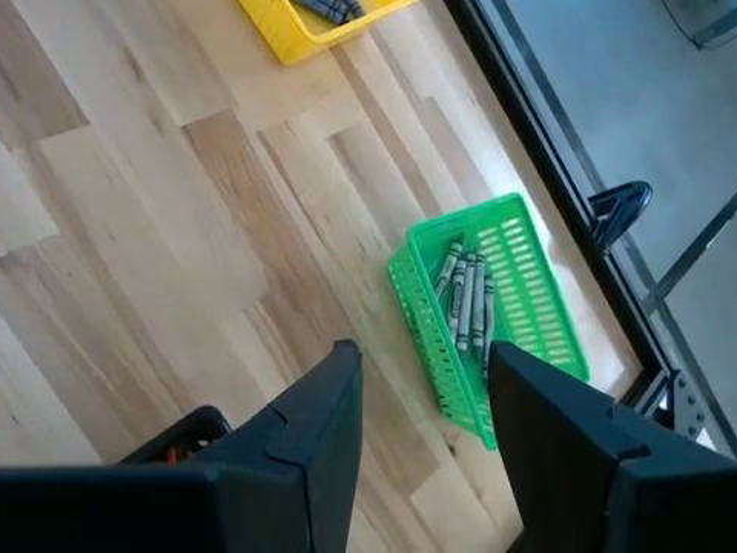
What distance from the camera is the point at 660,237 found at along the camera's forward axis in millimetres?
2017

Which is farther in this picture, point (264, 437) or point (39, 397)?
point (39, 397)

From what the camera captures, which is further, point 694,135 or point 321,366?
point 694,135

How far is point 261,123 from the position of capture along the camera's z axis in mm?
341

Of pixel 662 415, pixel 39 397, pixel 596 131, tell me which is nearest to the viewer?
pixel 39 397

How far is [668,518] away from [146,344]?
0.28 m

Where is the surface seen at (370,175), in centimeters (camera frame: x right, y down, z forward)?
(0.2, -7.5, 37.5)

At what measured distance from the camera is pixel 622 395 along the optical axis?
1.505 ft

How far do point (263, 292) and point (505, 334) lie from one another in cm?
20.0

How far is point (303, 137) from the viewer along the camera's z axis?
0.35 meters

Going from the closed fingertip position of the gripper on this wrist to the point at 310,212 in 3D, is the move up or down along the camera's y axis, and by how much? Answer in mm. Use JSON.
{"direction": "up", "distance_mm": 63}

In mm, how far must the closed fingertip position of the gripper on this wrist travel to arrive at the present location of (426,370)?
261

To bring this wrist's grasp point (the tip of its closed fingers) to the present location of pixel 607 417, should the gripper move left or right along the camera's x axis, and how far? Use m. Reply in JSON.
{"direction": "right", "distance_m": 0.019}

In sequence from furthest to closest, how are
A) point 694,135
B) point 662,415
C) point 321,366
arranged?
point 694,135 > point 662,415 > point 321,366

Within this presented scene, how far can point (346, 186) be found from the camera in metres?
0.36

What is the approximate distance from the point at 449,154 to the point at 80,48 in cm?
26.7

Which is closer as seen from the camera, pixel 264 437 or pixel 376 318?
pixel 264 437

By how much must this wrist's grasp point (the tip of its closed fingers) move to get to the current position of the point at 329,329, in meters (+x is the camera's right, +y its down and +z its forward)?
(-0.040, 0.017, 0.228)

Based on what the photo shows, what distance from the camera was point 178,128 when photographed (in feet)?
1.03

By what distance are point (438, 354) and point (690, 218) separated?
2.30 meters

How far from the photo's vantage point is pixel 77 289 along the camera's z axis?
0.895ft

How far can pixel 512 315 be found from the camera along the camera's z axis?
1.307 ft

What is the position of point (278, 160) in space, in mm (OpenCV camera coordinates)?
(-61, -79, 342)

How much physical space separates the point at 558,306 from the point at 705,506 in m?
0.34

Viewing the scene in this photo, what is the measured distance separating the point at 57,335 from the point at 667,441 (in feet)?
0.94

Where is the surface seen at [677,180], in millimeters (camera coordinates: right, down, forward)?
(1379, -427, 2159)

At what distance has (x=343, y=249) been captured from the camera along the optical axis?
0.35 m
